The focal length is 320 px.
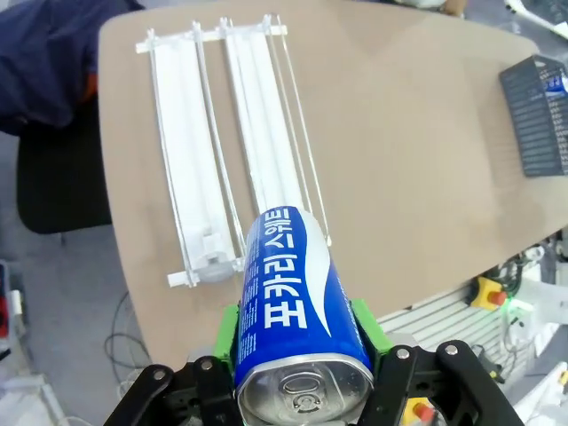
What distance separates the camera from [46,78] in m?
0.632

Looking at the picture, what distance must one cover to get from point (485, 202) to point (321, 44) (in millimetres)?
459

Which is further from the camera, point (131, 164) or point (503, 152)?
point (503, 152)

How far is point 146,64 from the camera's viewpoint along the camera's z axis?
0.427 meters

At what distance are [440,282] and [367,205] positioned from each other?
220 millimetres

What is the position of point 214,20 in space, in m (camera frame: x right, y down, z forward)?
(-0.116, -0.325, 0.454)

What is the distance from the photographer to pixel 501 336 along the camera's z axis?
789 millimetres

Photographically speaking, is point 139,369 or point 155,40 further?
point 139,369

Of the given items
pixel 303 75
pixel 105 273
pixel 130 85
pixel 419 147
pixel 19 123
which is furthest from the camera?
pixel 105 273

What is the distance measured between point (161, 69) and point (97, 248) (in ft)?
3.403

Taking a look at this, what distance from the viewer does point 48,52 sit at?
0.583 meters

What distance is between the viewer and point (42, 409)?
1009 mm

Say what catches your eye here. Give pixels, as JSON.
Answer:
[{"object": "flat white wire-and-plastic dispenser", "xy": [192, 146]}]

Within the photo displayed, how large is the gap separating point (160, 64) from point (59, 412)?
162.8cm

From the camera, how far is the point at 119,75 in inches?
16.38

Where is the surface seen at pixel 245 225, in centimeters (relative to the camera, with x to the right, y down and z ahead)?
(-5.6, 1.1, 46.2)

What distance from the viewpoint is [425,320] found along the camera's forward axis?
0.713 m

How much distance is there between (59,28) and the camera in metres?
0.568
